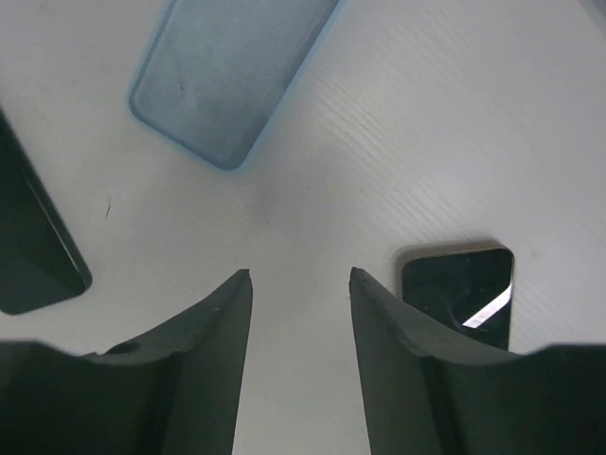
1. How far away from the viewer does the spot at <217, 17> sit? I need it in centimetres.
The camera is 20.7 cm from the spot at <217, 17>.
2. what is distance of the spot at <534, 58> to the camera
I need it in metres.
0.214 m, roughly.
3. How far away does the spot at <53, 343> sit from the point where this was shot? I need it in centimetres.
Close to 27.1 cm.
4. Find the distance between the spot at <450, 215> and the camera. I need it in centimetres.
Its depth is about 24.2 cm.
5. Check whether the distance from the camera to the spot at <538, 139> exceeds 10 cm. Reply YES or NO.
YES
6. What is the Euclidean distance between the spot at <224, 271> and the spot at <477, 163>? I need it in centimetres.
About 18.0 cm, straight-line.
